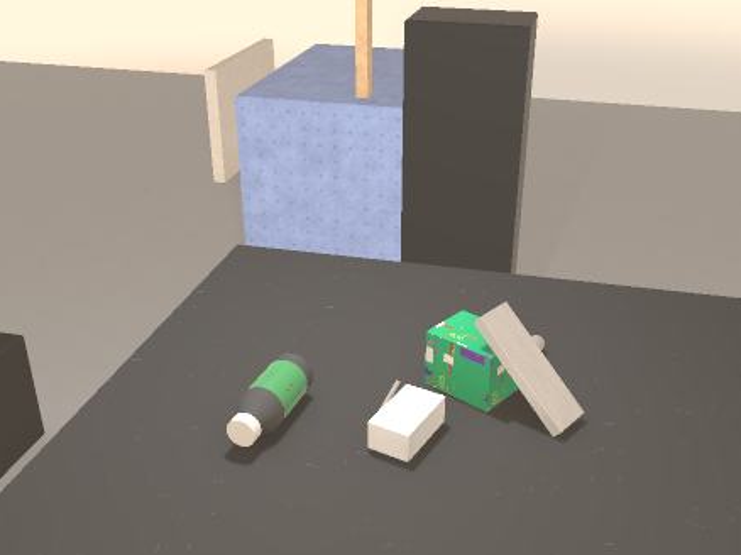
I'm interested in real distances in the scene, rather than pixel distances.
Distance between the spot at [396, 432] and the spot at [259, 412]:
13 cm
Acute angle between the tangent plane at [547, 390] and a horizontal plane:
41°
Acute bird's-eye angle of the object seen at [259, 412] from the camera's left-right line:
69°
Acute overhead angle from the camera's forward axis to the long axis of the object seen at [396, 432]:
31°
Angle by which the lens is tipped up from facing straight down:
64°
